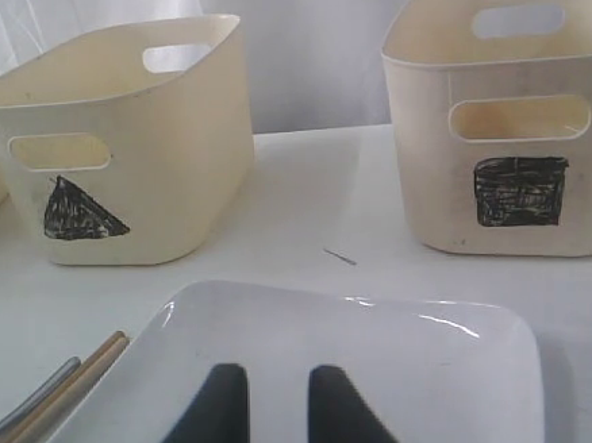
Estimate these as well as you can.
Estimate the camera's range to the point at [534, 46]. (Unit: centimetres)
Approximately 64 cm.
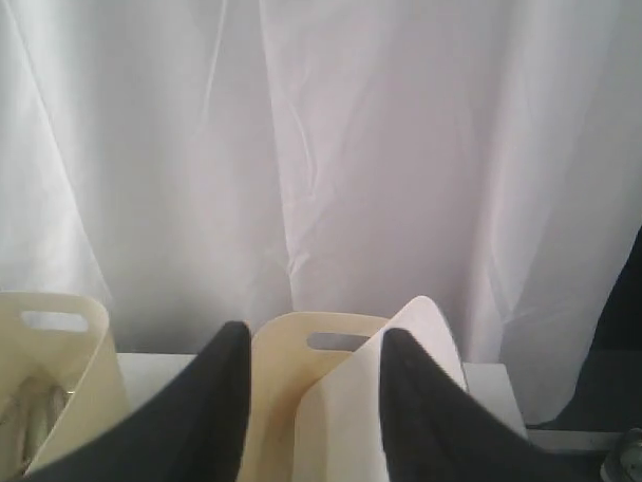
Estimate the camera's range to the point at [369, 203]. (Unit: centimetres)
Approximately 61 cm.
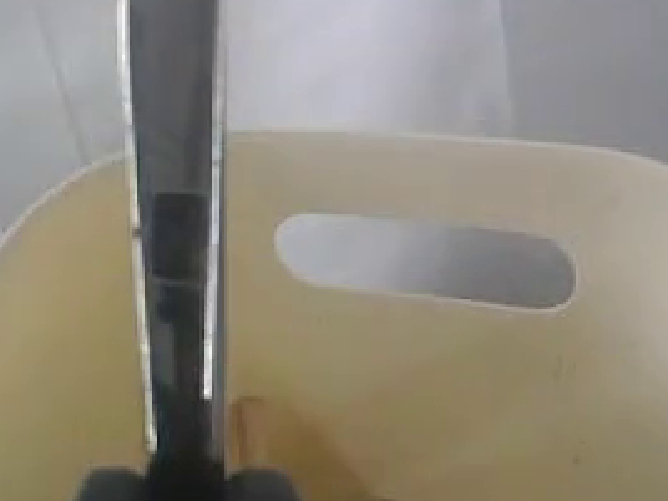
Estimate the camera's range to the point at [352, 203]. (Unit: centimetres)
Approximately 31 cm.
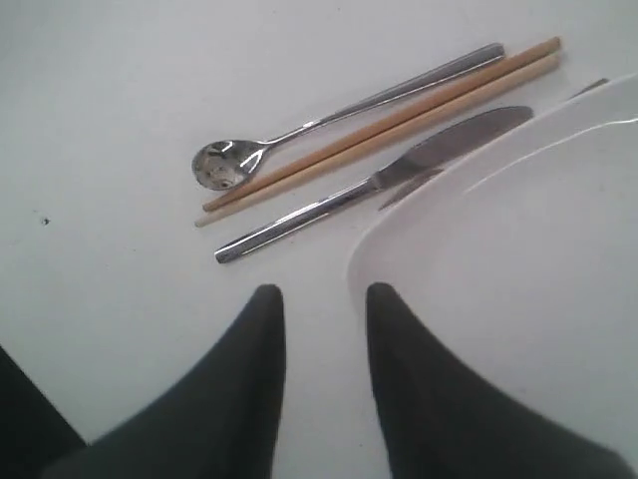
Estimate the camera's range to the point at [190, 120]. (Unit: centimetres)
Approximately 32 cm.
